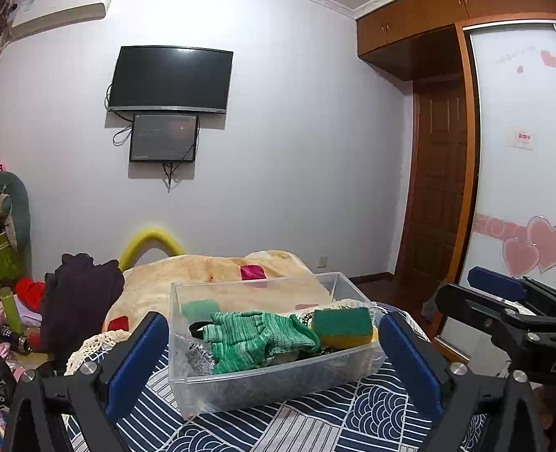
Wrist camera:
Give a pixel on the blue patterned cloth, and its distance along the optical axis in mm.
[295, 450], 179 millimeters

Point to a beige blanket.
[207, 273]

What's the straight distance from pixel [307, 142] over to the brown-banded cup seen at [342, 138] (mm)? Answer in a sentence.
No brown-banded cup in view, so I can't say.

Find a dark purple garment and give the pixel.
[79, 293]

